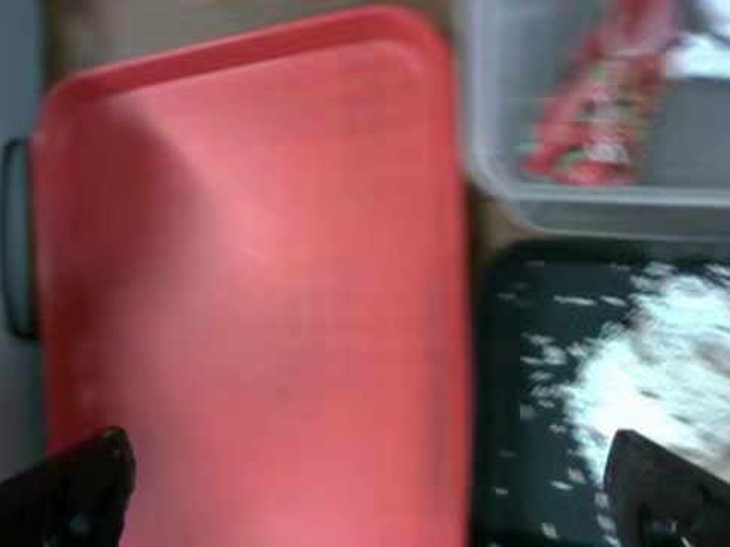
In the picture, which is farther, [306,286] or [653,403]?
[306,286]

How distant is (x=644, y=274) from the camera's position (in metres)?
0.241

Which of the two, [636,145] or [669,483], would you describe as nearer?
[669,483]

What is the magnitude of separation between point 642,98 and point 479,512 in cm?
22.8

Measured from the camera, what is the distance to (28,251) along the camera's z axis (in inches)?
13.88

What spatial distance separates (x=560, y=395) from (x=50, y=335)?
1.115 feet

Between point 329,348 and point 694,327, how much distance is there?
19.1 centimetres

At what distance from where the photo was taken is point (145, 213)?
0.336m

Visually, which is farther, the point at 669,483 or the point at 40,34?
the point at 40,34

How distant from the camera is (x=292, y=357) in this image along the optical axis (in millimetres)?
303

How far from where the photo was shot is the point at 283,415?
1.003 ft

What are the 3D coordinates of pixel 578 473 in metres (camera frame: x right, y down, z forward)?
(0.110, 0.103, 0.253)

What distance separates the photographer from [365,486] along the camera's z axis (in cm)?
29.0

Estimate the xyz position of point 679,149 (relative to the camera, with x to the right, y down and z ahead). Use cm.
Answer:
(15.1, -6.0, 23.4)

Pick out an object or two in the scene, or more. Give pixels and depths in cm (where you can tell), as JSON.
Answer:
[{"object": "black tray", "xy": [511, 397], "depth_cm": 26.3}, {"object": "tub", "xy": [619, 192]}]

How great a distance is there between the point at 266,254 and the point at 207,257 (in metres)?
0.043

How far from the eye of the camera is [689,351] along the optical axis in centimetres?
23.3

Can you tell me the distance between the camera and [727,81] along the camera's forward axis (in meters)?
0.226
